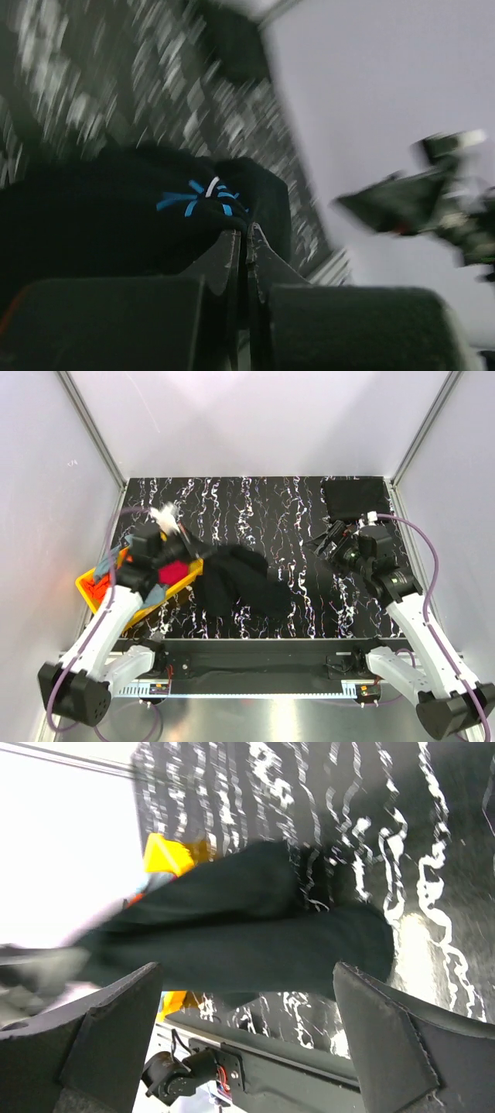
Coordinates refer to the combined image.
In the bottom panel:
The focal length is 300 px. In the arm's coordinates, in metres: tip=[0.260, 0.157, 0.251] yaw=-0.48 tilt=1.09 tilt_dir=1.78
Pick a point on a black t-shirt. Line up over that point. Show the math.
Black t-shirt: pixel (232, 936)
Going straight down, the gripper lands at: (434, 930)
Offset right in the image ≈ -0.136 m
Offset up in the image ≈ -0.004 m
Image right, in the arm's axes = (cos(yaw), sin(yaw)) = (cos(-0.48), sin(-0.48)) = (0.887, -0.462)
Image up, in the arm's axes = (-sin(yaw), cos(yaw)) = (0.462, 0.887)
Move = offset right * image right + offset up * image up = -0.136 * (0.887, -0.462) + (-0.004) * (0.462, 0.887) = (-0.122, 0.059) m
New position = tip + move = (0.260, 0.157) + (-0.122, 0.059) = (0.138, 0.216) m
Length of the move = sqrt((-0.122)^2 + 0.059^2) = 0.136 m
Lined up before moving (within 0.02 m)? 0.136 >= 0.02, so no
